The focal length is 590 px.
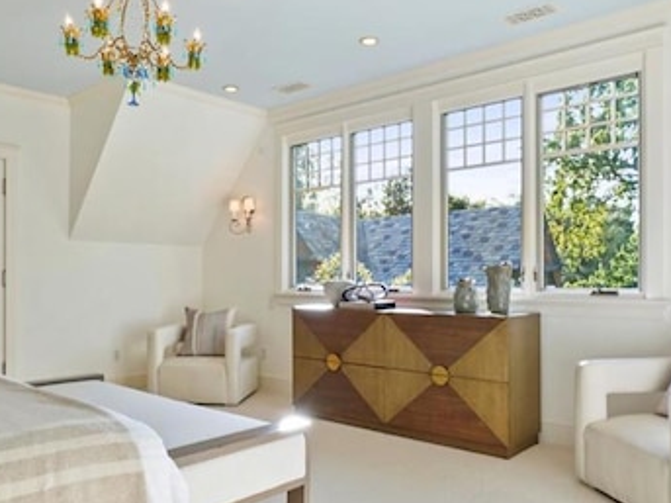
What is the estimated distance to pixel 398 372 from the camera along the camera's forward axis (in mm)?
4153

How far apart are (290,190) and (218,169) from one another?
774 mm

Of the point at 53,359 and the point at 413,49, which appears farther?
the point at 53,359

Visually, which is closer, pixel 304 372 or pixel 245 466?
pixel 245 466

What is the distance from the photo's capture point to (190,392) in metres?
5.02

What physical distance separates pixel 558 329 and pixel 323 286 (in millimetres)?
1992

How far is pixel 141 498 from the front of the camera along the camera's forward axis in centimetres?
166

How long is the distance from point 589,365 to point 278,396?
9.84 feet

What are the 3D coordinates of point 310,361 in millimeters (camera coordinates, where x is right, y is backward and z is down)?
(-212, -4735, 894)

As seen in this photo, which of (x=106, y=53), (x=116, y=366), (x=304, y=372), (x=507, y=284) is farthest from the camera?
(x=116, y=366)

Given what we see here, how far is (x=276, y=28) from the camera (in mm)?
3879

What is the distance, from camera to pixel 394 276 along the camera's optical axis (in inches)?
195

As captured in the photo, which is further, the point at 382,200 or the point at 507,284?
the point at 382,200

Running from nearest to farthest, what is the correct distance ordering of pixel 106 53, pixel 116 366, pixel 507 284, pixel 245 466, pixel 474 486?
pixel 245 466, pixel 106 53, pixel 474 486, pixel 507 284, pixel 116 366

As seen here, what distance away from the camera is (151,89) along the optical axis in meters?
4.88

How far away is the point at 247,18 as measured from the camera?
3.72 metres

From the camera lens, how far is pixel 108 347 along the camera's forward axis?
5.61 m

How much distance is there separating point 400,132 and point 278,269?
5.66ft

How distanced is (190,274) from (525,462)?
13.3 feet

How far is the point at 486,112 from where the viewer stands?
449cm

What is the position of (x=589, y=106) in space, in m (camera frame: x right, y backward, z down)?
(1.67, -4.02, -0.95)

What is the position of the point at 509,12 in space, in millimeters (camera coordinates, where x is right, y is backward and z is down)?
(1052, -3709, -1441)

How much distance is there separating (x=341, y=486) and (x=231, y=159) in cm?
373
